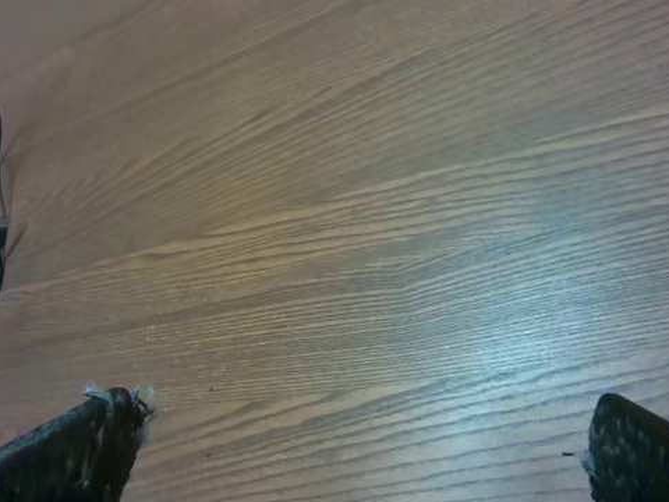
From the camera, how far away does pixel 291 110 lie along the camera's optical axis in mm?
453

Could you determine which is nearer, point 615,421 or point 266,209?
point 615,421

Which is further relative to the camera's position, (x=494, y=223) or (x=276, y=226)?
(x=276, y=226)

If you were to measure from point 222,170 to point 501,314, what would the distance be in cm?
31.1

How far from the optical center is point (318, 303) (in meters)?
0.375

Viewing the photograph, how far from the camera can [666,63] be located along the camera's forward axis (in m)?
0.301

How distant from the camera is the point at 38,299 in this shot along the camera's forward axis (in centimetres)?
54.5

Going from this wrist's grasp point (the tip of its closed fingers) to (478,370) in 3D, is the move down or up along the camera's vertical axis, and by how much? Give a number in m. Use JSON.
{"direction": "down", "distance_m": 0.047}

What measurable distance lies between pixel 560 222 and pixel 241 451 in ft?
0.986

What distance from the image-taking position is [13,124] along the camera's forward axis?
0.699 m

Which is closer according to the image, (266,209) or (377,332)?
(377,332)

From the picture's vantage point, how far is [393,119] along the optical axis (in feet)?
1.297

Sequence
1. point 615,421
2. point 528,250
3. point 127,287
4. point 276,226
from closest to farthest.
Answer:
1. point 615,421
2. point 528,250
3. point 276,226
4. point 127,287

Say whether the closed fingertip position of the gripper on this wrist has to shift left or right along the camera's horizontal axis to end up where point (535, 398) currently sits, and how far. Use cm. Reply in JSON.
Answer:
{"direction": "right", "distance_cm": 12.2}

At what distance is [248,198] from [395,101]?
0.166 meters

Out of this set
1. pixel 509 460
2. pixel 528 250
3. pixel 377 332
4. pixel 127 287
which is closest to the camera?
pixel 509 460

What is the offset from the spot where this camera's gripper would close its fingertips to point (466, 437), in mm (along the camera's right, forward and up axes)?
(80, 199, -89)

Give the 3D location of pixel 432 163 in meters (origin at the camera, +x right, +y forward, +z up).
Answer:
(0.081, 0.364, 0.071)

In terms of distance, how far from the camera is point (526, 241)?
0.312 m

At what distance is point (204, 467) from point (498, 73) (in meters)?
0.404

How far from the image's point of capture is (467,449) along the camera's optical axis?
291mm

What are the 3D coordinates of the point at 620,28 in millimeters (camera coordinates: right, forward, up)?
(219, 325, 170)

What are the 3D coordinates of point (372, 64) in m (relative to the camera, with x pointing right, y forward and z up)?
(0.037, 0.424, 0.176)

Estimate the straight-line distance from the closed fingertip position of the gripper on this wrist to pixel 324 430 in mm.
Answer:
266

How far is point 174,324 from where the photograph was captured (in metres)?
0.440

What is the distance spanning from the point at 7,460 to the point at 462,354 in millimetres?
280

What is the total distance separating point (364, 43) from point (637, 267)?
0.314 metres
